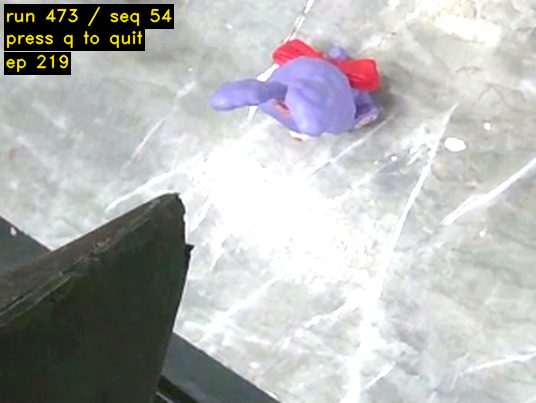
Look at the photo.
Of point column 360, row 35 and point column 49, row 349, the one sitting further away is point column 360, row 35.
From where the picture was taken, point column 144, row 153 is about 33.3 centimetres away.
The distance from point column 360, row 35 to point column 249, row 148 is 7.0 centimetres.
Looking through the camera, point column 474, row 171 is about 28.2 centimetres away.
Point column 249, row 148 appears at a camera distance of 31.5 centimetres.
